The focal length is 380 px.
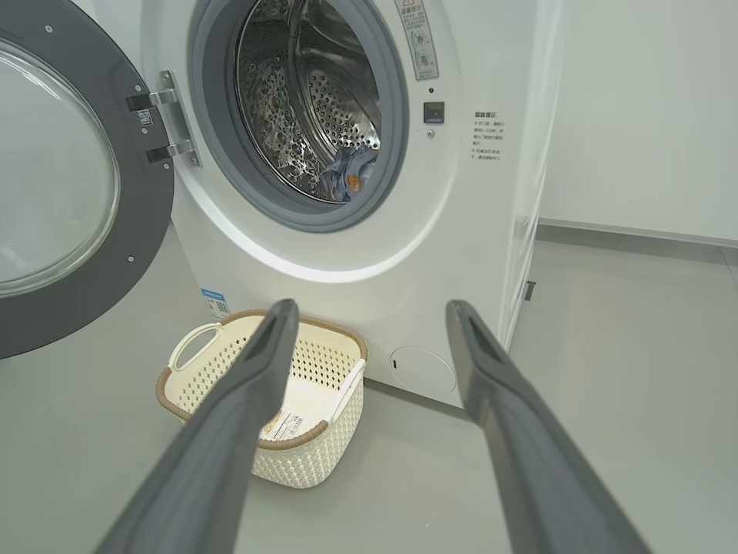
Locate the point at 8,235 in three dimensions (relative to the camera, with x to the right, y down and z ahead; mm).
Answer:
(-429, -51, 425)

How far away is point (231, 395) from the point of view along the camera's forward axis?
3.02 inches

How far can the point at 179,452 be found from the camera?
0.063 m

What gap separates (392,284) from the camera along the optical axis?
20.92 inches

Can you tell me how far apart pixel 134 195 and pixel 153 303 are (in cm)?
57.0

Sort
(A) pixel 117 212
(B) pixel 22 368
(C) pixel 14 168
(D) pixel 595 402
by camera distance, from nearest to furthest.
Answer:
(C) pixel 14 168, (A) pixel 117 212, (D) pixel 595 402, (B) pixel 22 368

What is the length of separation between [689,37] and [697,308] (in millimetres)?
548

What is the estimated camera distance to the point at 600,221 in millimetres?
987

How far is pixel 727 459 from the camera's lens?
51.7 centimetres

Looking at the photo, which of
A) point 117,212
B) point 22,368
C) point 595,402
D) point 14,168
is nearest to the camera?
point 14,168

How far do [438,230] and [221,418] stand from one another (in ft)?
1.360

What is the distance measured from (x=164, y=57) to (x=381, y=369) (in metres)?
0.558

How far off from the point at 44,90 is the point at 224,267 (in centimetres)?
34.3

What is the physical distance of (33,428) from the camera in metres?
0.652

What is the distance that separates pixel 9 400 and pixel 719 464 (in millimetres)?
1269

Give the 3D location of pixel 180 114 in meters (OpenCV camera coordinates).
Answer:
(-0.276, -0.237, 0.554)

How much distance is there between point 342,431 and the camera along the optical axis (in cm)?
52.1

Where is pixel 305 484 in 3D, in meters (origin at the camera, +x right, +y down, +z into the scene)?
(-0.093, 0.303, 0.522)

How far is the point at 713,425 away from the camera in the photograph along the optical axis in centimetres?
56.9

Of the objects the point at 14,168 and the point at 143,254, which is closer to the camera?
the point at 14,168

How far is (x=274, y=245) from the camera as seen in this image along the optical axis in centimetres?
61.8

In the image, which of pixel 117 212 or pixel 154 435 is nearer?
pixel 117 212

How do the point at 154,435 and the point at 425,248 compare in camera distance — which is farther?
the point at 154,435
